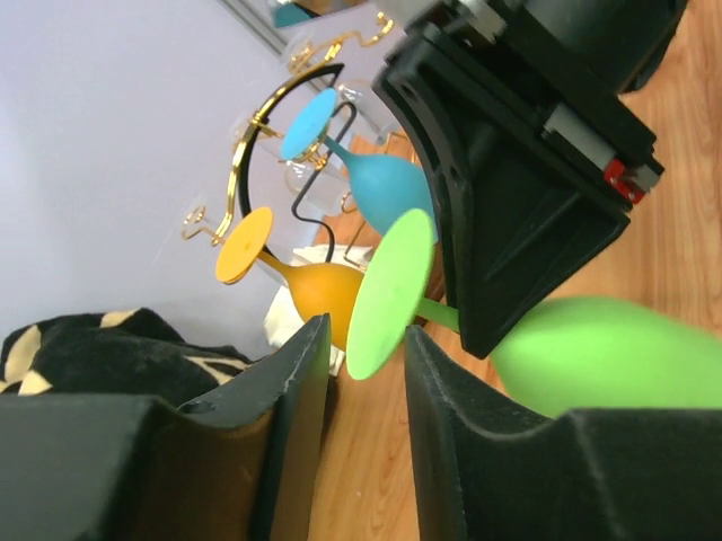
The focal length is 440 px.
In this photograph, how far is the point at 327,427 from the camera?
0.587 meters

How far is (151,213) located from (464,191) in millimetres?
672

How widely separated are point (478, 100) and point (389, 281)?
0.083 meters

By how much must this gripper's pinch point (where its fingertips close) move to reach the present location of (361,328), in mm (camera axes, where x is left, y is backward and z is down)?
(2, -45, 5)

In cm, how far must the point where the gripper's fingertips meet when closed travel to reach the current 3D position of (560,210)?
8.3

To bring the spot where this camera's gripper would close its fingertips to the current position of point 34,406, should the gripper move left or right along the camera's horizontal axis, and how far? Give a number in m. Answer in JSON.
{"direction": "left", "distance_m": 0.025}

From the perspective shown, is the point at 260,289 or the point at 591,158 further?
the point at 260,289

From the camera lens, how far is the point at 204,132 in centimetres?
77.9

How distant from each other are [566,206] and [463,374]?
9.3 centimetres

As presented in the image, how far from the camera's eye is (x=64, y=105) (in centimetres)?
63.1

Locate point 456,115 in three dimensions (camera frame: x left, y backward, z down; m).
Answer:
(-0.029, -0.145, -0.052)

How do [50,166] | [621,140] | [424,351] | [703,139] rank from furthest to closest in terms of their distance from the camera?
[50,166], [703,139], [621,140], [424,351]

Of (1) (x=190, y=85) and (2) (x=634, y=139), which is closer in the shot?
(2) (x=634, y=139)

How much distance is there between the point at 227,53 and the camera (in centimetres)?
82.4

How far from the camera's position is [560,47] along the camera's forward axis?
0.425 ft

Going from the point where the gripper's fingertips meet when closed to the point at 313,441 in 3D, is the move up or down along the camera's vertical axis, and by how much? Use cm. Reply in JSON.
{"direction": "down", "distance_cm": 2.2}

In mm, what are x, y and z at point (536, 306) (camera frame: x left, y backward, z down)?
(-75, -195, 14)

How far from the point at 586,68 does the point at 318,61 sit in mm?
477

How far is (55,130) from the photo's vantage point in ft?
2.038

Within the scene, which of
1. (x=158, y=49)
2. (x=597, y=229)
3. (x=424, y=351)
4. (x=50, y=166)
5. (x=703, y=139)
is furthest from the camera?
(x=158, y=49)

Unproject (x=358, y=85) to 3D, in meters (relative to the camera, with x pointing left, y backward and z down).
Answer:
(0.013, -0.594, -0.256)

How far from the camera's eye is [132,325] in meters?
0.591

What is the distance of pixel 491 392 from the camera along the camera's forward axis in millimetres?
87

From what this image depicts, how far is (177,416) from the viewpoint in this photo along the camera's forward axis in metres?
0.040

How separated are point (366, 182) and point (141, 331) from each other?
0.384m

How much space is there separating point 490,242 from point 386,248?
57 mm

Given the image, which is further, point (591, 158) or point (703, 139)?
point (703, 139)
